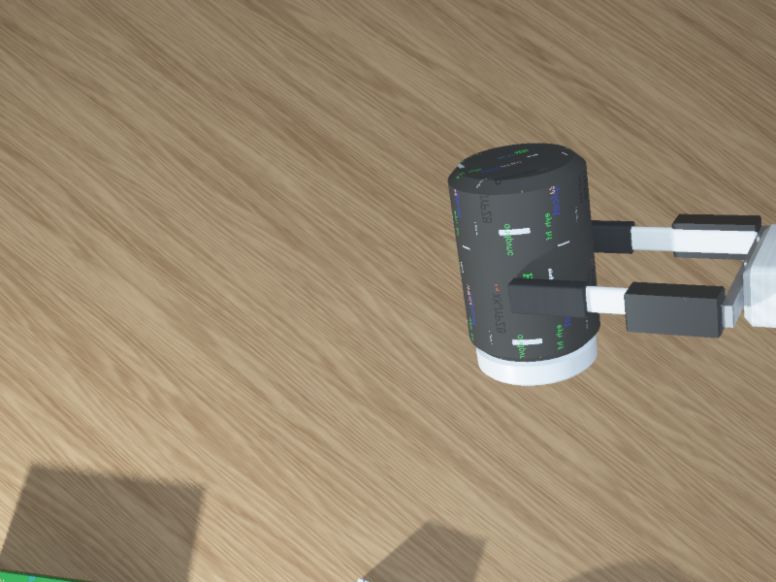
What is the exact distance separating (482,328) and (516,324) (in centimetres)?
2.3

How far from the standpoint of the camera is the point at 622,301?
55.4cm

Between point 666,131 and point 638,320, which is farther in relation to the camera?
point 666,131

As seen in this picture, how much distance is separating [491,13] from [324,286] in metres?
0.296

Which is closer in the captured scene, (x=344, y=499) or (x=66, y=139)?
(x=344, y=499)

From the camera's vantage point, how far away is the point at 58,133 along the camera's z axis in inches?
37.91

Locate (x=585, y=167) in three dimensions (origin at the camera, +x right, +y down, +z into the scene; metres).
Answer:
(0.106, -0.067, 0.588)

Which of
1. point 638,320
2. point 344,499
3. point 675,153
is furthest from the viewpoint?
point 675,153

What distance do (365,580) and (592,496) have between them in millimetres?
196

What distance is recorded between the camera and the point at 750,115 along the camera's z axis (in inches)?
37.73

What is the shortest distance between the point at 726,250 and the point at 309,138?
1.475 ft

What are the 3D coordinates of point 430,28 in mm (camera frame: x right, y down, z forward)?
(38, -237, 985)

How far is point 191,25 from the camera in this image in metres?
0.989

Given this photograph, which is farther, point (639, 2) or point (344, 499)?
point (639, 2)

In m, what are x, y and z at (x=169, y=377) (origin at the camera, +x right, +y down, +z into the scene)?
(-0.181, 0.072, 0.903)

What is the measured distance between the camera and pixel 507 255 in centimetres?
58.1

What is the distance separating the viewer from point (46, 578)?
31.26 inches

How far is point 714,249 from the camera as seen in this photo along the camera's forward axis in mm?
609

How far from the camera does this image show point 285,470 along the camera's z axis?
88.1 centimetres

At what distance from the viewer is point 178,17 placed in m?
0.992

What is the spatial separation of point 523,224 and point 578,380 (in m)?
0.353

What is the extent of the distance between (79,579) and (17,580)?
2.71 inches

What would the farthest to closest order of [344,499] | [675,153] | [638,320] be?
[675,153]
[344,499]
[638,320]
